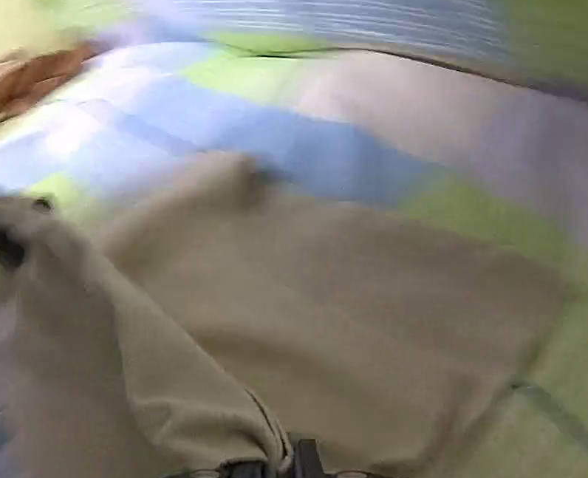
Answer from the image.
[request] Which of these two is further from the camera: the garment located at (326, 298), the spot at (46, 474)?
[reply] the garment located at (326, 298)
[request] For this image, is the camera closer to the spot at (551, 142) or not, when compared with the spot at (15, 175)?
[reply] yes
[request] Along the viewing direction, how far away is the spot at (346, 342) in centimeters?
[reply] 24.6 centimetres
